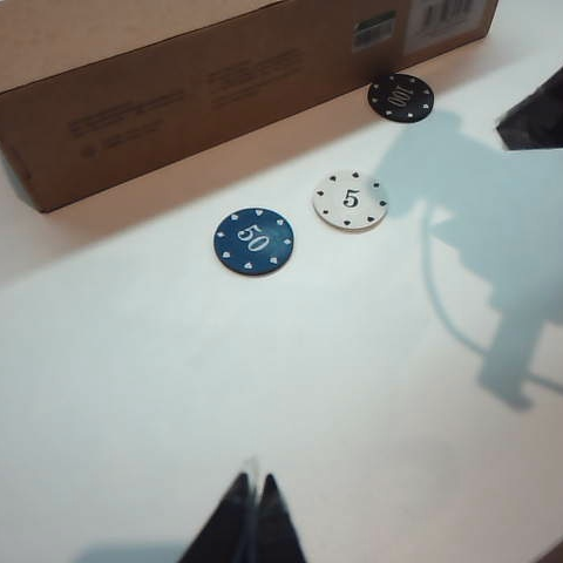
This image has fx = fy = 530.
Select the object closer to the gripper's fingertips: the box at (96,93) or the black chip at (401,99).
The box.

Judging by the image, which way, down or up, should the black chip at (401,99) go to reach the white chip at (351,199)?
Down.

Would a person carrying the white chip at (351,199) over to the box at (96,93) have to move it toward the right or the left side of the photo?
Left.

